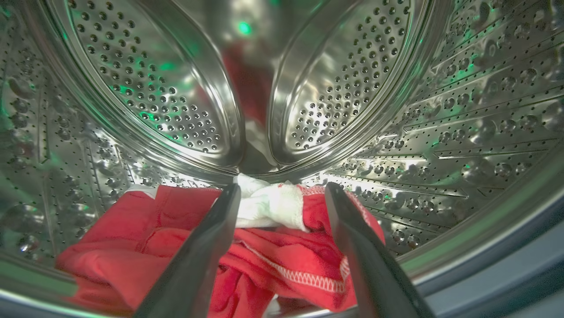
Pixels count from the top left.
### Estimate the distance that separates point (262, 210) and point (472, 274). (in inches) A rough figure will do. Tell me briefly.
Approximately 4 inches.

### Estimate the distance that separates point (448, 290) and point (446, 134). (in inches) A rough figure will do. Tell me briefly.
Approximately 9 inches.

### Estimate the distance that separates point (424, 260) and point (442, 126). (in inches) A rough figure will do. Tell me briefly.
Approximately 8 inches.

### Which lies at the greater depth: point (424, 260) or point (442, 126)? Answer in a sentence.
Point (442, 126), it's more distant.

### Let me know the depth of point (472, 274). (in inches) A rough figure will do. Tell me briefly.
4 inches or so.

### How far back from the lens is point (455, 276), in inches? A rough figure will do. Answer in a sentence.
That's 4 inches.

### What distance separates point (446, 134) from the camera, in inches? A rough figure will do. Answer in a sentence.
Its depth is about 10 inches.

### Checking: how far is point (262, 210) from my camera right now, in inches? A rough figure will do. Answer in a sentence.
It's 5 inches away.

